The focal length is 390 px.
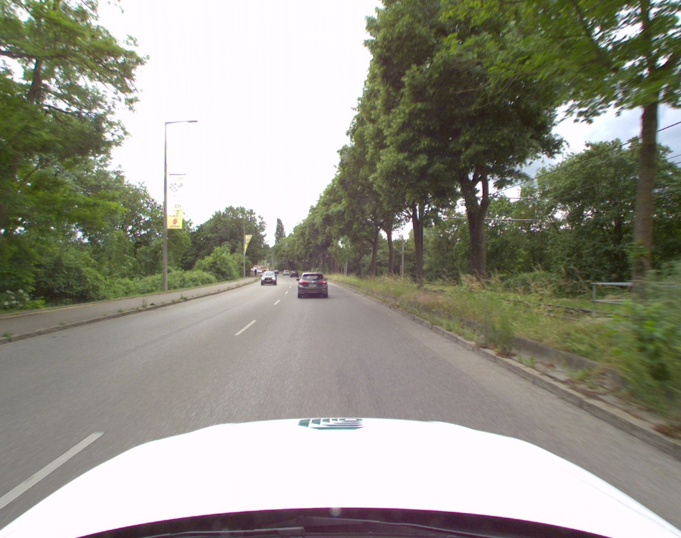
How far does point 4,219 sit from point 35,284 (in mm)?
3786

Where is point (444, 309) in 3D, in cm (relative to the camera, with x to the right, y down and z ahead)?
(288, 112, 1114)

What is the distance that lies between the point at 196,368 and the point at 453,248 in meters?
49.4

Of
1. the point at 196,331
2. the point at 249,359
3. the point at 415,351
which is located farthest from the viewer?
the point at 196,331

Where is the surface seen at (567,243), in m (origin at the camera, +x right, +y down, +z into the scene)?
(17.25, -1.87, 30.74)

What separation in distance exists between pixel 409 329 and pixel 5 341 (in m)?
9.48

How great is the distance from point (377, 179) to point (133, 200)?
1928 inches

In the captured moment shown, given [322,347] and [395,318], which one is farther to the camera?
[395,318]

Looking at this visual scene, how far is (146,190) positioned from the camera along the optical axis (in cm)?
5745

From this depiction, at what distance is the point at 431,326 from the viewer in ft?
34.8

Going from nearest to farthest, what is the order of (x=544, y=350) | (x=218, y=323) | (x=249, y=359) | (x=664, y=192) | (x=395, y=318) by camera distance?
(x=544, y=350), (x=249, y=359), (x=218, y=323), (x=395, y=318), (x=664, y=192)

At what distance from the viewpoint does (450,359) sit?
693 centimetres

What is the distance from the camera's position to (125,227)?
51983 millimetres

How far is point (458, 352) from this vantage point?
7489 mm

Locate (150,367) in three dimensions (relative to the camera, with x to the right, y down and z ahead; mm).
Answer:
(-3105, 1592, 6285)

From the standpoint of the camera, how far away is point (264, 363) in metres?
6.82

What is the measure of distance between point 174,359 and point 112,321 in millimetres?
6906

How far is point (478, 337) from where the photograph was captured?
7.57 m

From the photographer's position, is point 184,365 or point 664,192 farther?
point 664,192

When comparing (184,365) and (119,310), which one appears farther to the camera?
(119,310)

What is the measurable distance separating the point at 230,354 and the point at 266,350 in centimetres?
72

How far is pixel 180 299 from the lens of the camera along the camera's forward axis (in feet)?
65.7

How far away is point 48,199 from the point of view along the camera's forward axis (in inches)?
513
